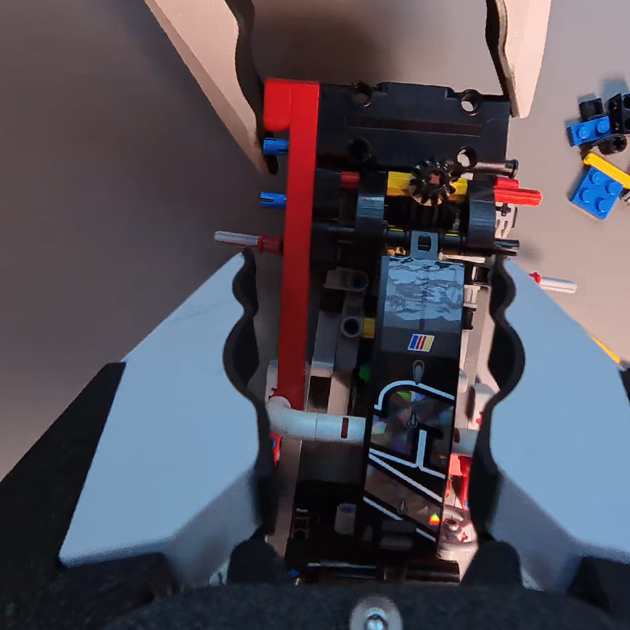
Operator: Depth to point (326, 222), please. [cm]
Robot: 14 centimeters
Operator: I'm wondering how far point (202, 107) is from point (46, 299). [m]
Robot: 0.10 meters
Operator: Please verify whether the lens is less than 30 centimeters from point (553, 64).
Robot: yes
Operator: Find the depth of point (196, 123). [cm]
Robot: 18 centimeters
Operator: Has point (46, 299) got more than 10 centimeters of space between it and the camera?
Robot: yes
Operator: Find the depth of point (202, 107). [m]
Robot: 0.18 meters
